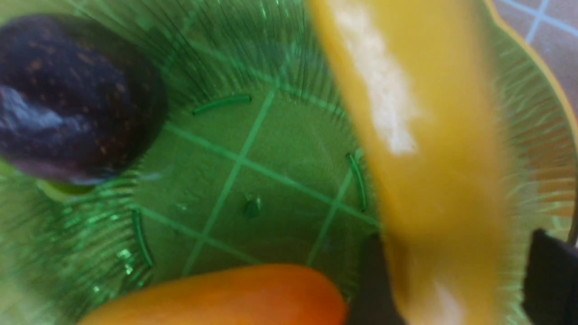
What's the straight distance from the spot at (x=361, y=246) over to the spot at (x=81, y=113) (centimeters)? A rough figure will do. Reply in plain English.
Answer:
The spot at (x=361, y=246) and the spot at (x=81, y=113) are 13 cm apart.
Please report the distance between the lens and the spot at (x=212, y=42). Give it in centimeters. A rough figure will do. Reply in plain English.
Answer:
Looking through the camera, the spot at (x=212, y=42) is about 19 cm away.
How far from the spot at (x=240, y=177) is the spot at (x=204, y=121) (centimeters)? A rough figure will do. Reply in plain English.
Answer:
In the real scene, the spot at (x=204, y=121) and the spot at (x=240, y=177) are separated by 3 cm, point to point.
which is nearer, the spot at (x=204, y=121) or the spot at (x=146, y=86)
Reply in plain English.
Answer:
In the depth comparison of the spot at (x=204, y=121) and the spot at (x=146, y=86), the closer one is the spot at (x=146, y=86).
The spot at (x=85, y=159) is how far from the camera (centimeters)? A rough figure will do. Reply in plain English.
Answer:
The range from the camera to the spot at (x=85, y=159) is 14 cm.
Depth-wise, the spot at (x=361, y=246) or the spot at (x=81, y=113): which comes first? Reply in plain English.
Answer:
Depth-wise, of the spot at (x=361, y=246) and the spot at (x=81, y=113), the nearer is the spot at (x=81, y=113).
